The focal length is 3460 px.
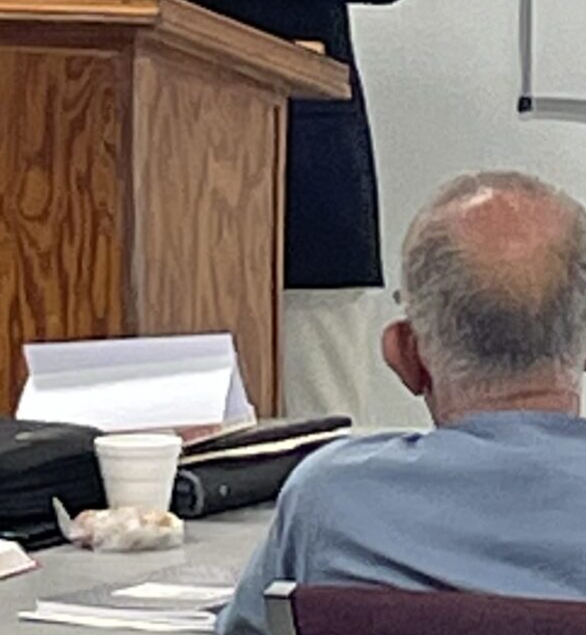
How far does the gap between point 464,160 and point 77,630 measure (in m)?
3.35

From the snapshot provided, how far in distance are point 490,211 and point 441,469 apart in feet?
0.94

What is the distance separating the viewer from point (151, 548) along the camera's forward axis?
11.7ft

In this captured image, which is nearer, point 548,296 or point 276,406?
point 548,296

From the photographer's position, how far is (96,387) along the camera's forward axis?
385 cm

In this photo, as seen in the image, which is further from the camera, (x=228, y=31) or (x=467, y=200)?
(x=228, y=31)

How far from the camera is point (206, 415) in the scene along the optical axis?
12.6 feet

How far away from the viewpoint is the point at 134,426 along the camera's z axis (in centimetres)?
383

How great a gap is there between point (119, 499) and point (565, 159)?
8.89 ft

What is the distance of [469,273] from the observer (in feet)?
10.4

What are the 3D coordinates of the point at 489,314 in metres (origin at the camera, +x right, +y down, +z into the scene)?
(0.18, 0.00, 3.14)

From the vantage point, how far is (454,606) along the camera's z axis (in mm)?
2734

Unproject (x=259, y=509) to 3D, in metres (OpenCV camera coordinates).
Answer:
(-0.04, 0.21, 3.87)

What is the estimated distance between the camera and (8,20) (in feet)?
14.4

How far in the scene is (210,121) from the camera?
15.2 ft

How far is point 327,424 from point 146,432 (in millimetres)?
332

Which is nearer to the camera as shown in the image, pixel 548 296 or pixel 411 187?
pixel 548 296

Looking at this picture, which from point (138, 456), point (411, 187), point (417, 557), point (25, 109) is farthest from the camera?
point (411, 187)

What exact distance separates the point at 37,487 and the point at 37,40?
0.96m

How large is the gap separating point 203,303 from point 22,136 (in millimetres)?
366

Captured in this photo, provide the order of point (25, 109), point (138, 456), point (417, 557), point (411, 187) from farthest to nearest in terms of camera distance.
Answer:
1. point (411, 187)
2. point (25, 109)
3. point (138, 456)
4. point (417, 557)

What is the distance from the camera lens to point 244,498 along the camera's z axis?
12.5ft

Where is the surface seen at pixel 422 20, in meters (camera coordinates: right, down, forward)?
(0.24, -0.54, 6.30)
